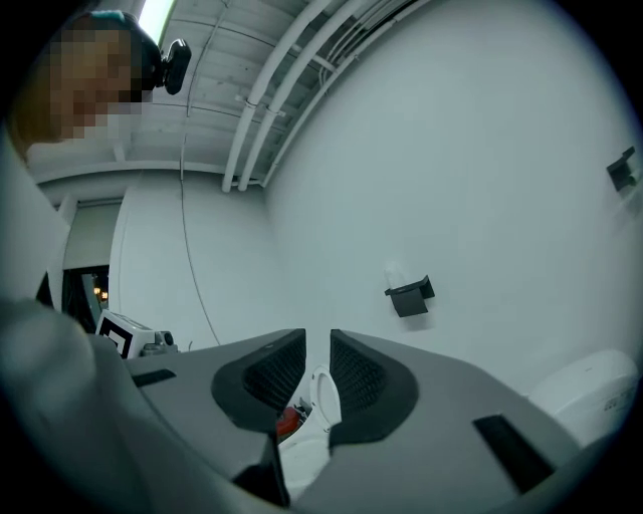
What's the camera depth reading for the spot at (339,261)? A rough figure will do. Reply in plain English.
The distance from the camera to the spot at (339,261) is 98 cm.
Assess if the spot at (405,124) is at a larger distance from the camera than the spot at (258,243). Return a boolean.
False
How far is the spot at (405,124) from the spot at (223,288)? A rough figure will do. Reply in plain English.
Taking depth into account, the spot at (405,124) and the spot at (223,288) are 168 cm apart.
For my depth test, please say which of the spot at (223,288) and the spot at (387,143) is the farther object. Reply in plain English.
Between the spot at (223,288) and the spot at (387,143), the one lying at greater depth is the spot at (223,288).
